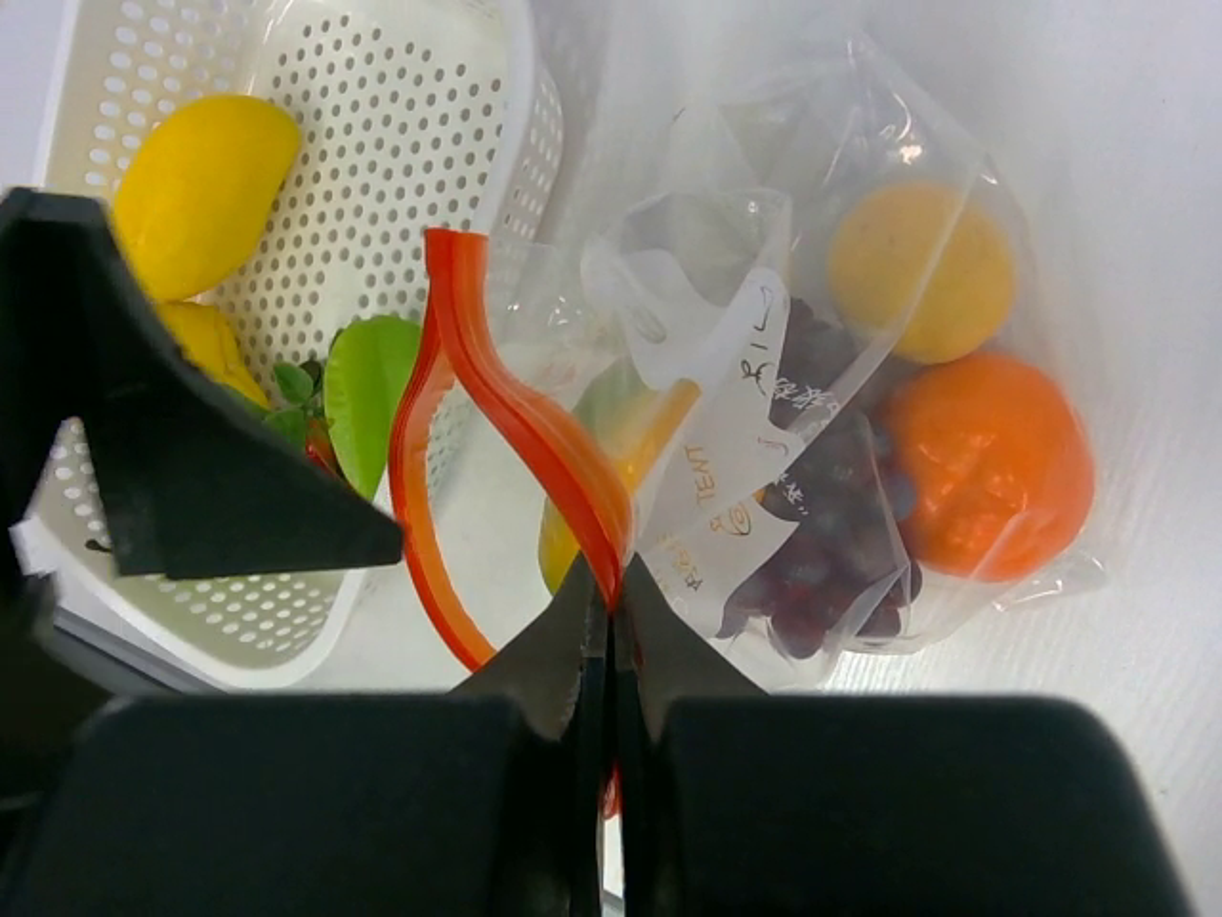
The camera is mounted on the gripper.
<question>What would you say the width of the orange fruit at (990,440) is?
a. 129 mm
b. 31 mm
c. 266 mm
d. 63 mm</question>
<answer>d. 63 mm</answer>
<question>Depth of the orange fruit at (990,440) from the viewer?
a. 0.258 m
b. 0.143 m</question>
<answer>a. 0.258 m</answer>
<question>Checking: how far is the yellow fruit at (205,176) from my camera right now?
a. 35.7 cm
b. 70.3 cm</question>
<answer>a. 35.7 cm</answer>
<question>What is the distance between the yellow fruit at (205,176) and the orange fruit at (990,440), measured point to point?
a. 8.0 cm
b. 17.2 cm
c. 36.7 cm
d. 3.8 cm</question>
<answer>c. 36.7 cm</answer>
